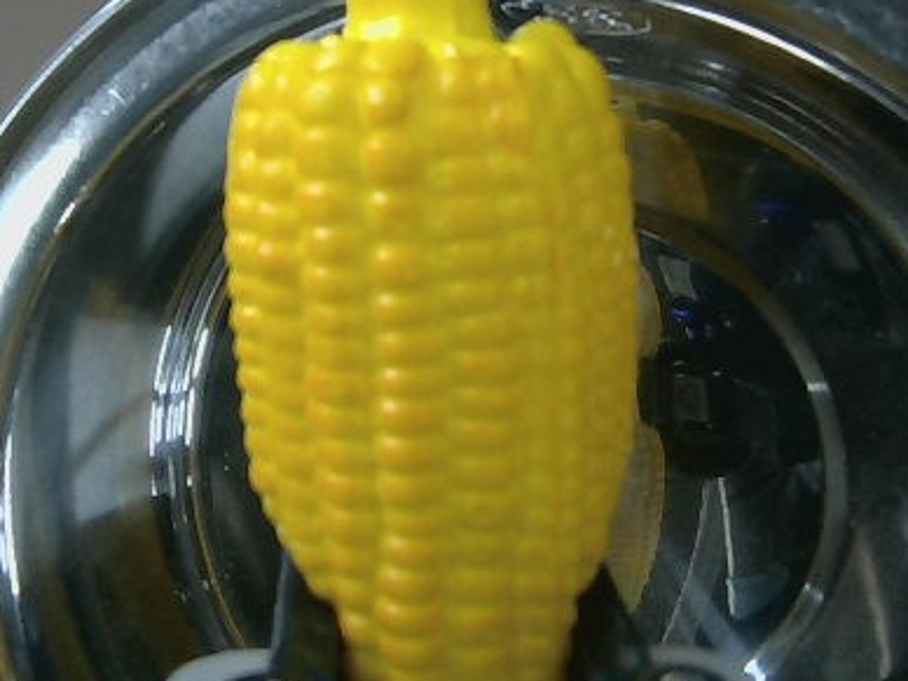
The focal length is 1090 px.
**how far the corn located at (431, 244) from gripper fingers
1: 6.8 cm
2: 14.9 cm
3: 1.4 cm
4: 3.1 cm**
1

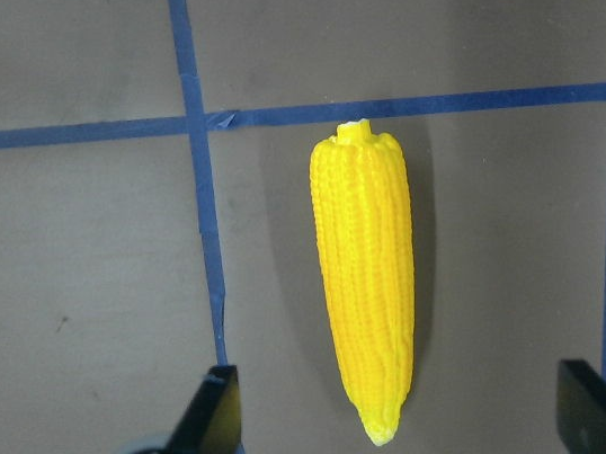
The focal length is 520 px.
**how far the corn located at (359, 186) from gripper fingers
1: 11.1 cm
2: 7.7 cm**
1

